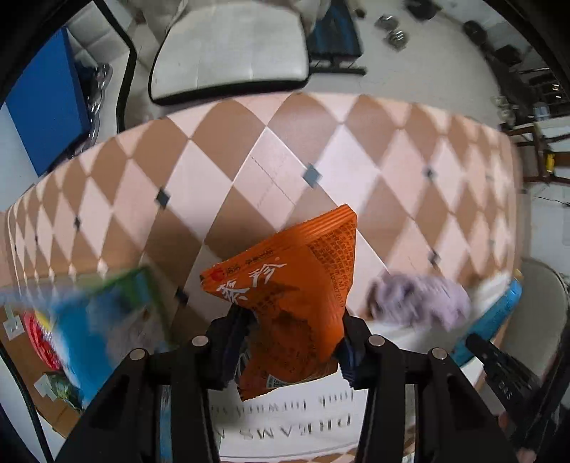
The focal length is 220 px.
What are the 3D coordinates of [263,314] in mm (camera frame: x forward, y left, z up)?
(92, 10, -32)

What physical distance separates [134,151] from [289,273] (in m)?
0.167

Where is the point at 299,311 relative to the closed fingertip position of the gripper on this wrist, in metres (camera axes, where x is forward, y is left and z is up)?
(-0.046, -0.005, 0.007)

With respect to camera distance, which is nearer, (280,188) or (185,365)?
(185,365)

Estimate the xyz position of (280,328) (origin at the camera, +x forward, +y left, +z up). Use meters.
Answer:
(0.089, 0.003, -0.037)

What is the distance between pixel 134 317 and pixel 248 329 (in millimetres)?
107

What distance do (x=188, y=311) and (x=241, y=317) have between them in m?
0.101

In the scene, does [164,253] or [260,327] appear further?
[164,253]

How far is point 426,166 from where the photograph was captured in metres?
0.172

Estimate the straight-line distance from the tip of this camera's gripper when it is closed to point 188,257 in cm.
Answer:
8.8

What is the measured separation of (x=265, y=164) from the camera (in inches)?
6.21

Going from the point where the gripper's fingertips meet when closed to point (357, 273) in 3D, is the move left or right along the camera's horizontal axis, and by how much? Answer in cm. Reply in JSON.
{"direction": "right", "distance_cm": 6.1}

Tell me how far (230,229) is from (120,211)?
0.104 m

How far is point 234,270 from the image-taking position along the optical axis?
9.4 cm

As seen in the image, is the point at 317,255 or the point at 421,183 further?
the point at 421,183

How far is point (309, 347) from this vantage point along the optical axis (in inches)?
3.29

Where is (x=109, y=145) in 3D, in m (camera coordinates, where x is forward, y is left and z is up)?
(0.136, 0.162, 0.088)

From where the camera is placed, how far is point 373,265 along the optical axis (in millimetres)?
181

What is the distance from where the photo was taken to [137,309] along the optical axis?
0.139m

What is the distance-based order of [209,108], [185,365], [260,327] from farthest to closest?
[209,108] > [260,327] > [185,365]

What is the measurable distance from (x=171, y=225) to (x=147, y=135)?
82 mm

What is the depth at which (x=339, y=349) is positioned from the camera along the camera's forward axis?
0.280ft

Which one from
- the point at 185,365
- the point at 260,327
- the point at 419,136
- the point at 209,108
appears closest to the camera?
the point at 185,365

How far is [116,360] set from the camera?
0.097m

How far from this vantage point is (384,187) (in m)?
0.171

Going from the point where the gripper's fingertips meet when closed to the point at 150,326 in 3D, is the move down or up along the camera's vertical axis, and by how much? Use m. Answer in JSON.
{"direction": "down", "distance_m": 0.037}

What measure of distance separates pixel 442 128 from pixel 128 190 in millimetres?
312
